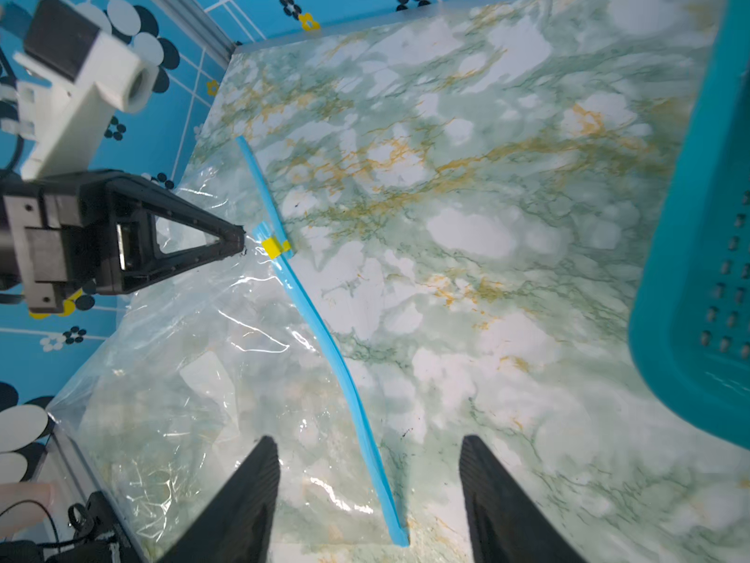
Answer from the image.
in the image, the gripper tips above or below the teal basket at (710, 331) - below
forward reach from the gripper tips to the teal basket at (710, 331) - 10.3 cm
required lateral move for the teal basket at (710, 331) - right
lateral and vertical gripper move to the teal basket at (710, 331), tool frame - 22.1 cm right; 3.1 cm down
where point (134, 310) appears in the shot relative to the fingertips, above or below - above
